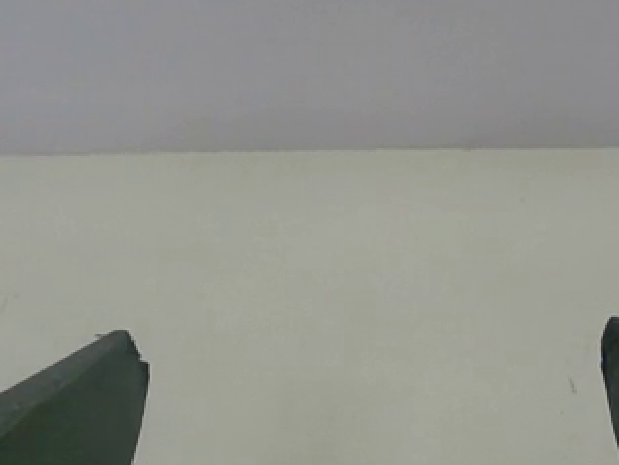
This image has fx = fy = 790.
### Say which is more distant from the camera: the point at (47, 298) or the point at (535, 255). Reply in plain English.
In this photo, of the point at (47, 298) and the point at (535, 255), the more distant one is the point at (47, 298).

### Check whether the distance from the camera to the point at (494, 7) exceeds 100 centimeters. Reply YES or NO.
NO.

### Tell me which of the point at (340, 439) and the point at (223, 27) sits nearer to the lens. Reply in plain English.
Between the point at (223, 27) and the point at (340, 439), the nearer to the camera turns out to be the point at (340, 439).

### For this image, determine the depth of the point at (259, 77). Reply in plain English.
From the viewpoint of this photo, the point at (259, 77) is 80.4 centimeters away.

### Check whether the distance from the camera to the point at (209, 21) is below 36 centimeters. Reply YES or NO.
NO.

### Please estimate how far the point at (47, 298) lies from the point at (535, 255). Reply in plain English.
The direct distance between the point at (47, 298) and the point at (535, 255) works out to 45.6 centimeters.

